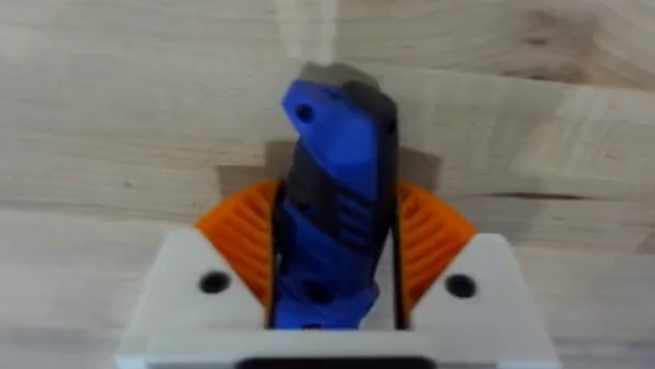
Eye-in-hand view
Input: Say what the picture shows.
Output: The picture shows a blue and black object between the orange finger pads of a white gripper, above a light wooden surface.
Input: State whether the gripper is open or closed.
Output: Closed around an object.
Input: whether point <64, 16> is farther from the viewer than point <642, 298>
(Y/N)
Output: N.
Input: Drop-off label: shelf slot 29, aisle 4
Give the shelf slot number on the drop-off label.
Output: The shelf slot number is 29.
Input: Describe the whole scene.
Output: A gripper with white jaws and ribbed orange finger pads is seen from above, over a pale wooden surface. Between the pads is a blue and black object with an angular end and several dark round holes or screws. The image is rather blurry, and the wood shows grain lines and a few darker marks.
Input: quick q: point <267, 163> farther from cam than the point at <331, 198>? (Y/N)
Output: Y.
Input: Could you estimate how far point <25, 14> is from the camera (millimetres)? Just the number.
Output: 160
